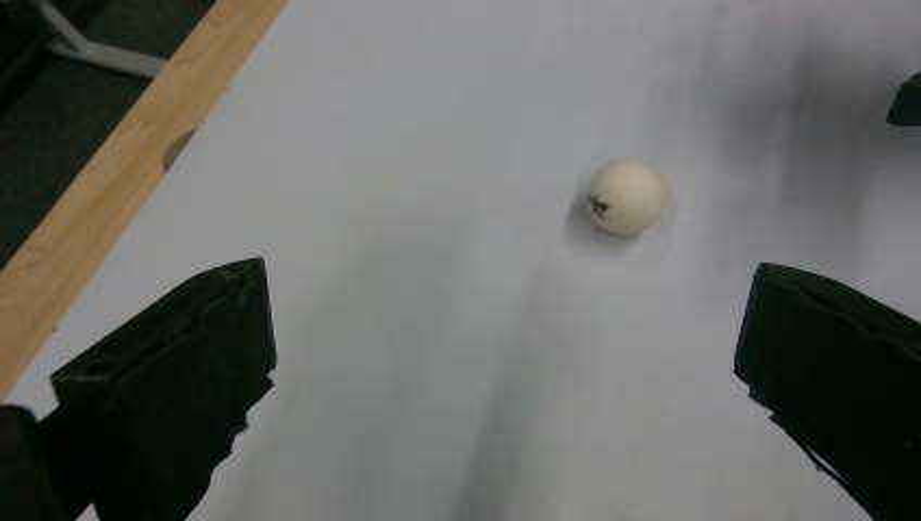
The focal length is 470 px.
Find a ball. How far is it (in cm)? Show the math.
Position in the image: (628, 196)
Endpoints: (587, 197), (665, 197)
Span in the image = 665 - 587 = 78 px
Actual span ≈ 3.9 cm
Depth = focal length * actual span / span in the image = 470 * 3.9 / 78 = 23.5 cm
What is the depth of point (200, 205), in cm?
31.1
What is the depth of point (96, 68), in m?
1.428
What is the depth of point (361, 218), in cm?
29.0
